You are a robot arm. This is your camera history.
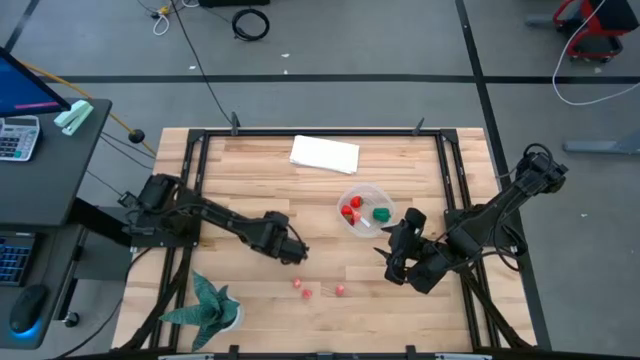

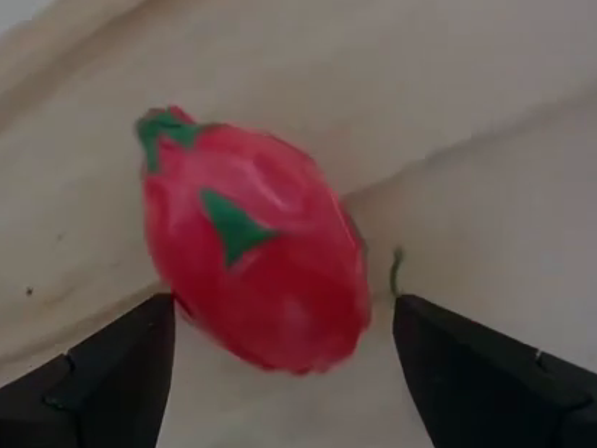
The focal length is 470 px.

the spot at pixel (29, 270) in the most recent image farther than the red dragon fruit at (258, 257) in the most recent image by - 4.2 cm
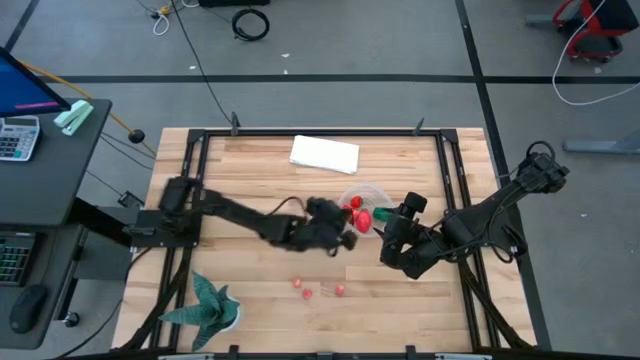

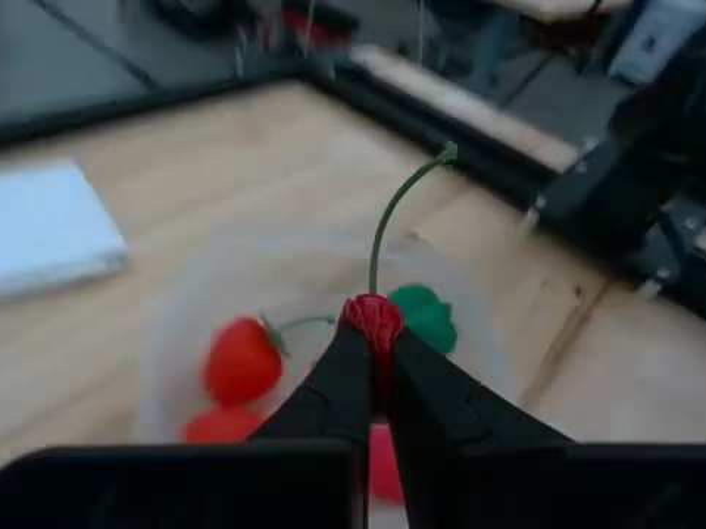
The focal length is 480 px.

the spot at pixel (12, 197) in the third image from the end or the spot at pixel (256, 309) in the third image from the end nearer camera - The spot at pixel (256, 309) in the third image from the end
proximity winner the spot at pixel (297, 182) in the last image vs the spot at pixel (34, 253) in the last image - The spot at pixel (34, 253) in the last image
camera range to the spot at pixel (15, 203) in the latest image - 29.9 cm
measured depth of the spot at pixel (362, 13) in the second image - 13.5 cm
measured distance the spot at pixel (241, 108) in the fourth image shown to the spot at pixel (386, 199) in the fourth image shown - 18.5 cm
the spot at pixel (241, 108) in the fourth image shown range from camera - 47.7 cm
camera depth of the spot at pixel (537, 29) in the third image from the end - 13.5 cm
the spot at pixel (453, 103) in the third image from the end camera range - 13.6 cm
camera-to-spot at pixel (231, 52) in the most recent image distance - 263.2 cm
